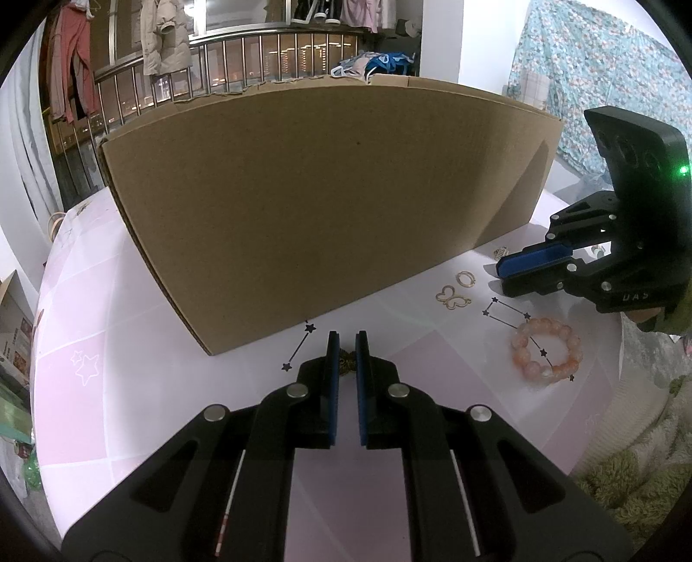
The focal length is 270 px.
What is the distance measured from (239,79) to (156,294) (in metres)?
2.263

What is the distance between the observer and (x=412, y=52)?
1.334 metres

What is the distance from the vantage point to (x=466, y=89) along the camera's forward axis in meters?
0.219

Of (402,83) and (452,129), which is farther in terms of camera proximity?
(402,83)

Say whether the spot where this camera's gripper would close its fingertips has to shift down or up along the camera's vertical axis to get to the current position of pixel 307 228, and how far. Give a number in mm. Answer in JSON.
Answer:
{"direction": "up", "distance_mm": 53}

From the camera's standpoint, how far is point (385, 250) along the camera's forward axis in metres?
0.136

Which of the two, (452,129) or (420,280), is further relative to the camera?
(420,280)

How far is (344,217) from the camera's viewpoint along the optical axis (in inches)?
4.24

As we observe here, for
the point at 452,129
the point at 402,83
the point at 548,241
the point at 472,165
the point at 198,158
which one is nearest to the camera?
the point at 198,158

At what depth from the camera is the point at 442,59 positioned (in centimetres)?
96.4

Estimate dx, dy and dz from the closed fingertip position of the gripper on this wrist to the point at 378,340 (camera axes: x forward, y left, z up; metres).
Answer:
(0.007, -0.017, 0.001)

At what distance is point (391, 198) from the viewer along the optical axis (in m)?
0.113

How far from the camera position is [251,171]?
75 mm

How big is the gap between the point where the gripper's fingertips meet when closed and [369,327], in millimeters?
19

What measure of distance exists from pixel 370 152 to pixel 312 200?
0.093 feet

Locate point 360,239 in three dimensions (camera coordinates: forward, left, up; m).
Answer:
(0.122, -0.006, 0.017)

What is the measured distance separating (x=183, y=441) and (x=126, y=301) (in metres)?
0.158

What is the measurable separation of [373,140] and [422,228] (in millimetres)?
64

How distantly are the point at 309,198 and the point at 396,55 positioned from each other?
1861 millimetres

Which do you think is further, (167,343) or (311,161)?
(167,343)

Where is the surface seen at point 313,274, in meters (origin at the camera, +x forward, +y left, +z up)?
(0.122, 0.015, 0.001)

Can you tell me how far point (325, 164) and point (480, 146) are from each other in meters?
0.088

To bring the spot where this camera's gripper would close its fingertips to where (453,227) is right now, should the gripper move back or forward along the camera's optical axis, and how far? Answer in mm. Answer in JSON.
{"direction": "forward", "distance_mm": 24}

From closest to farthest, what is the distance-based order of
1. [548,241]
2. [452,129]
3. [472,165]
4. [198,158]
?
[198,158] → [452,129] → [472,165] → [548,241]

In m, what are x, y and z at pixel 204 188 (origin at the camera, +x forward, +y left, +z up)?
(0.071, 0.044, 0.027)

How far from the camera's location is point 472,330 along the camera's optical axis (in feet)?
0.463

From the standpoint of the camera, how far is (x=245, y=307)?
11.4cm
